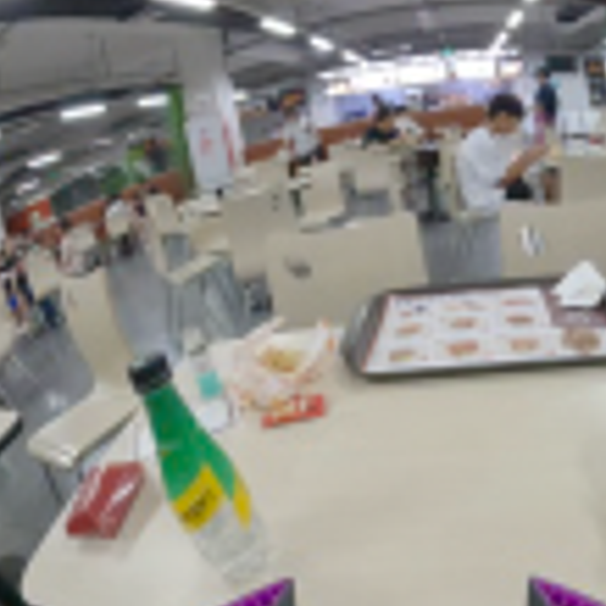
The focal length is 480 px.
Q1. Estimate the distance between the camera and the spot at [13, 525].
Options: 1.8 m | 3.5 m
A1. 1.8 m

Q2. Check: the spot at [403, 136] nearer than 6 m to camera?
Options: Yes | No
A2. Yes

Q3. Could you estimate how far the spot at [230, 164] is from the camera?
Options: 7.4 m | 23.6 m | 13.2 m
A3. 7.4 m

